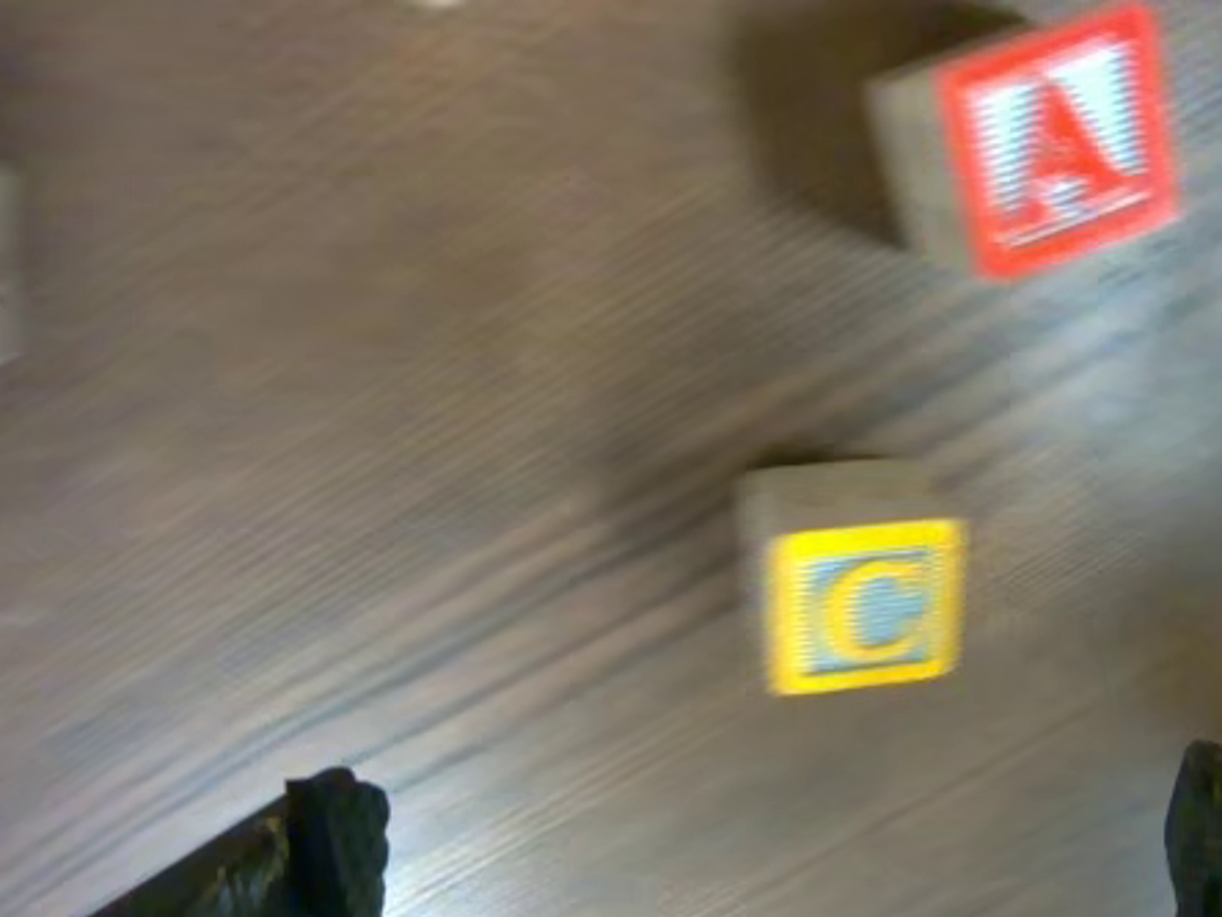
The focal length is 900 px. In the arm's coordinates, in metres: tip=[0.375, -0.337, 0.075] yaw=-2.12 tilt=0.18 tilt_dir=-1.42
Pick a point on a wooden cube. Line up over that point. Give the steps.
Wooden cube: pixel (851, 535)
Where the gripper would land: (685, 536)
Gap right in the picture ≈ 0.024 m
Gap up in the picture ≈ 0.010 m
Picture right, in the arm's axes = (cos(yaw), sin(yaw)) = (cos(-2.12), sin(-2.12)) = (-0.522, -0.853)
Picture up, in the arm's axes = (-sin(yaw), cos(yaw)) = (0.853, -0.522)
Move = gap right · picture right + gap up · picture up = 0.024 · (-0.522, -0.853) + 0.010 · (0.853, -0.522) = (-0.004, -0.026) m
New position = tip + move = (0.375, -0.337) + (-0.004, -0.026) = (0.371, -0.363) m
Distance to move = √((-0.004)² + (-0.026)²) = 0.026 m
Already lined up (within 0.02 m)? 0.026 ≥ 0.02, so no
